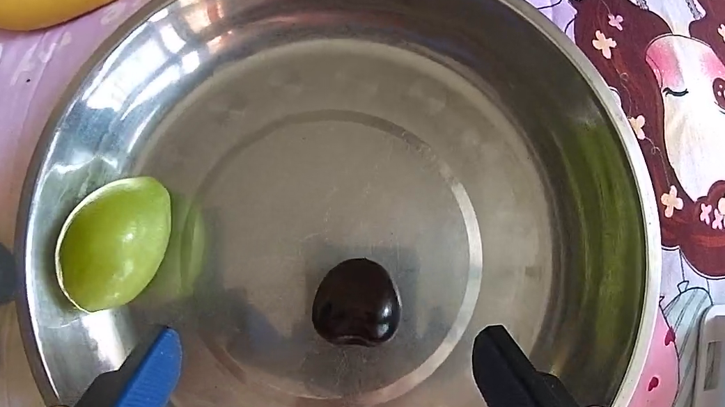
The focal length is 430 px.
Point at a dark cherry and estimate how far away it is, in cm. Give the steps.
Position in the image: (355, 309)
Edge pixels: (313, 301), (399, 301)
Span in the image = 399 − 313 = 86 px
Real span ≈ 2.8 cm
Depth = focal length × real span / span in the image = 430 × 2.8 / 86 = 14.0 cm
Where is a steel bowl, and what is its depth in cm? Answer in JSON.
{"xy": [324, 104], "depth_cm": 16.7}
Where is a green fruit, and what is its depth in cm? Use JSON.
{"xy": [111, 246], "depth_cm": 13.2}
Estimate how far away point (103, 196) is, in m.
0.142
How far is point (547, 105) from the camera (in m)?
0.142
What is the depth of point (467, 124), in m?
0.159
